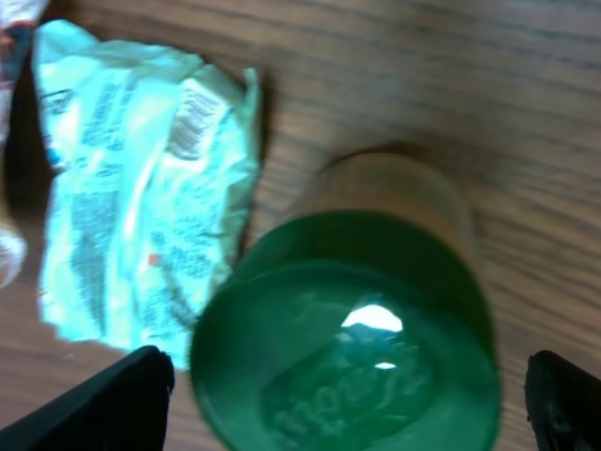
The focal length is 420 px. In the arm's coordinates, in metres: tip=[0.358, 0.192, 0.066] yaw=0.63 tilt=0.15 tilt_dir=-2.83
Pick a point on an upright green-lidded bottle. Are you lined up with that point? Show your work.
Upright green-lidded bottle: pixel (348, 337)
Going straight down, the gripper lands at: (356, 371)
Gap right in the picture ≈ 0.001 m
Gap up in the picture ≈ 0.022 m
Picture right, in the arm's axes = (cos(yaw), sin(yaw)) = (cos(0.63), sin(0.63)) = (0.808, 0.589)
Picture up, in the arm's axes = (-sin(yaw), cos(yaw)) = (-0.589, 0.808)
Move = gap right × picture right + gap up × picture up = 0.001 × (0.808, 0.589) + 0.022 × (-0.589, 0.808) = (-0.012, 0.018) m
Goal = tip + move = (0.358, 0.192) + (-0.012, 0.018) = (0.346, 0.210) m
Distance to move = √((-0.012)² + 0.018²) = 0.022 m
Lined up (within 0.02 m)? 0.022 ≥ 0.02, so no
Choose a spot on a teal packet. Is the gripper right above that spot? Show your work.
Teal packet: pixel (143, 207)
Going straight down, the gripper lands at: (356, 371)
Gap right in the picture ≈ -0.085 m
Gap up in the picture ≈ 0.016 m
Picture right, in the arm's axes = (cos(yaw), sin(yaw)) = (cos(0.63), sin(0.63)) = (0.808, 0.589)
Picture up, in the arm's axes = (-sin(yaw), cos(yaw)) = (-0.589, 0.808)
Move = gap right × picture right + gap up × picture up = -0.085 × (0.808, 0.589) + 0.016 × (-0.589, 0.808) = (-0.078, -0.037) m
Goal = tip + move = (0.358, 0.192) + (-0.078, -0.037) = (0.280, 0.155) m
Distance to move = √((-0.078)² + (-0.037)²) = 0.086 m
Lined up (within 0.02 m)? 0.086 ≥ 0.02, so no
